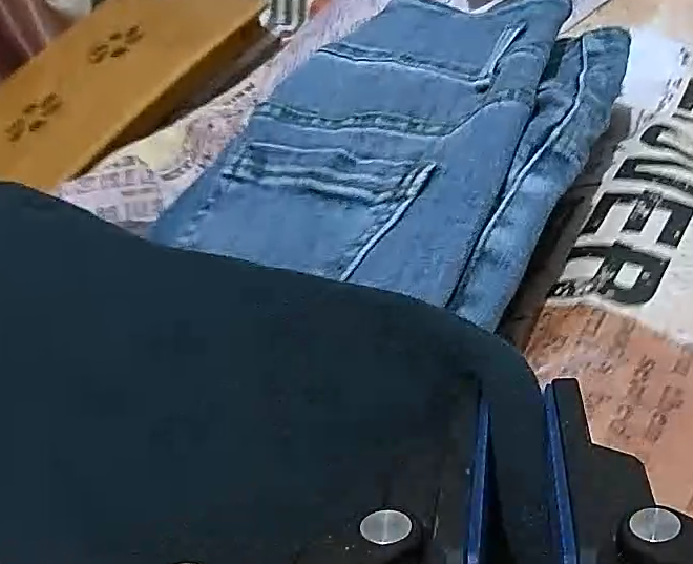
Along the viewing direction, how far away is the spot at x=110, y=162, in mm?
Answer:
roughly 460 mm
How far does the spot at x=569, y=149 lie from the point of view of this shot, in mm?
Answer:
roughly 221 mm
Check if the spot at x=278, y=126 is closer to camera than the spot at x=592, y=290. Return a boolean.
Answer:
false
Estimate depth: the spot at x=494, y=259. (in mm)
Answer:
roughly 197 mm
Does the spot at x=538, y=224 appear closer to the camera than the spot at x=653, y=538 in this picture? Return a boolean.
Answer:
false
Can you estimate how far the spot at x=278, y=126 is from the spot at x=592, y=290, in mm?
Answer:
roughly 175 mm
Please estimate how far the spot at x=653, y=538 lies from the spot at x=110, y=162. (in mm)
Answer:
roughly 462 mm
